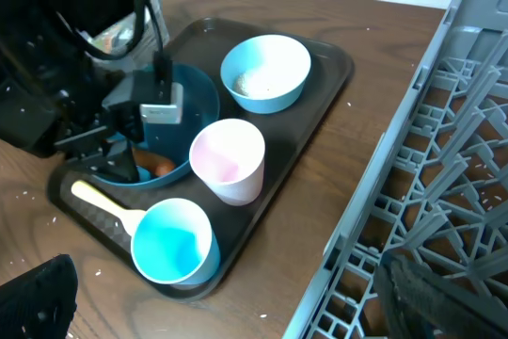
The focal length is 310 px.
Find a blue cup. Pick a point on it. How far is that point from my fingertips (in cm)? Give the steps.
Where the fingertips would meet: at (219, 280), depth ~ 9.5 cm
Blue cup: at (176, 254), depth ~ 33.5 cm
Forward = object depth - fingertip depth = 33.5 - 9.5 = 24.0 cm
Right of the fingertips ~ -4.8 cm
Down from the fingertips ~ 6.0 cm
Total distance = sqrt(forward**2 + right**2 + down**2) = sqrt(24.0**2 + (-4.8)**2 + 6.0**2) = 25.2 cm
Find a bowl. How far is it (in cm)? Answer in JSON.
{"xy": [265, 66], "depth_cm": 44.8}
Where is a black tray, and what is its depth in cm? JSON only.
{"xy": [209, 38], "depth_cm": 53.7}
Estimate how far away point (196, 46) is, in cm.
53.3
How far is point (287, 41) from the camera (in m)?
0.420
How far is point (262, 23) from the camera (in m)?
0.527
